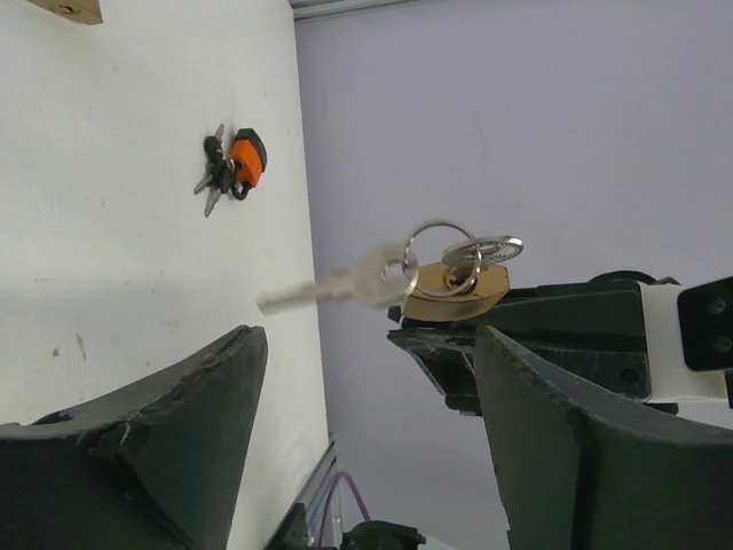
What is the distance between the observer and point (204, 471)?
9.8cm

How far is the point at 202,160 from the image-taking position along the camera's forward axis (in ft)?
1.251

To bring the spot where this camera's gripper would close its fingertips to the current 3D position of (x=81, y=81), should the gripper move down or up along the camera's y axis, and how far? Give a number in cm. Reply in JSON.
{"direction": "up", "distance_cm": 13.0}

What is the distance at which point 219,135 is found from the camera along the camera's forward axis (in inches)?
16.36

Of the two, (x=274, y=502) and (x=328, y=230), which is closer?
(x=274, y=502)

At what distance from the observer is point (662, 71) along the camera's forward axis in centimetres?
67.3

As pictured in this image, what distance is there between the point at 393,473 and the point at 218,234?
54.3 cm

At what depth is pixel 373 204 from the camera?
29.43 inches

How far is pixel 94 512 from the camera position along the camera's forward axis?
0.063 metres

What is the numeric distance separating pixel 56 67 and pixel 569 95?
0.692 metres

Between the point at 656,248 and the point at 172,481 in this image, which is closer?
the point at 172,481

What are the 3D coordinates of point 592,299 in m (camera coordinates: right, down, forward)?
(0.110, 0.010, 0.217)

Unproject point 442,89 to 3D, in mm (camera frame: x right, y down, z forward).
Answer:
(123, -308, 727)

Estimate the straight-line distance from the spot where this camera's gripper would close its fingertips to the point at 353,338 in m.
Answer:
0.614

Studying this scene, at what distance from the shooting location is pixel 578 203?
70.1 cm

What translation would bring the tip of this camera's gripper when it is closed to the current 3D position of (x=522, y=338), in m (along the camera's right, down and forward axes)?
(0.074, 0.010, 0.063)

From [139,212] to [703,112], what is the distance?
778mm

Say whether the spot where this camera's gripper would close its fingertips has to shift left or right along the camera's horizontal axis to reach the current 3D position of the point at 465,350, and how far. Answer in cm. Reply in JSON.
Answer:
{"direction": "right", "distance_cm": 4.4}

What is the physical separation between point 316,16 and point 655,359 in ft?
2.469

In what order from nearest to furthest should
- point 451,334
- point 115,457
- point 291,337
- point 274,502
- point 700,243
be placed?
1. point 115,457
2. point 451,334
3. point 274,502
4. point 291,337
5. point 700,243

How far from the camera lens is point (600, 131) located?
2.270 ft

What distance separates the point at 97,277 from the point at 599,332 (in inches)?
10.50

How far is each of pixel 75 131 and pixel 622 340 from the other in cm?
30.4

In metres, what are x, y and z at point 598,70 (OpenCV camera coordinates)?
(0.359, -0.325, 0.690)

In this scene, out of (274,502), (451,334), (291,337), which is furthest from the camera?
(291,337)

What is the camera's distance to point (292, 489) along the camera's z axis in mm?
535

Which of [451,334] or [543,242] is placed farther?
[543,242]
